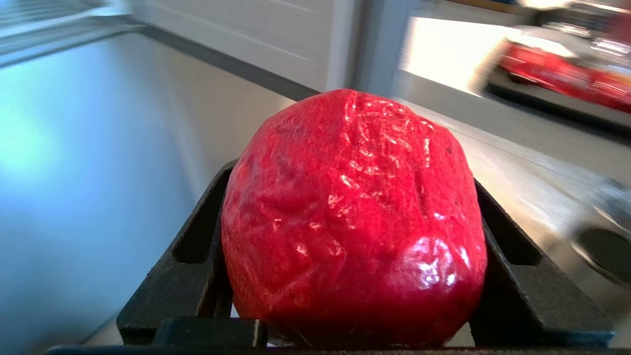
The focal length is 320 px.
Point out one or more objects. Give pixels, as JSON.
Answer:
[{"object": "red fruit", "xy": [352, 222]}]

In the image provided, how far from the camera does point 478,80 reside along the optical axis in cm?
43.3
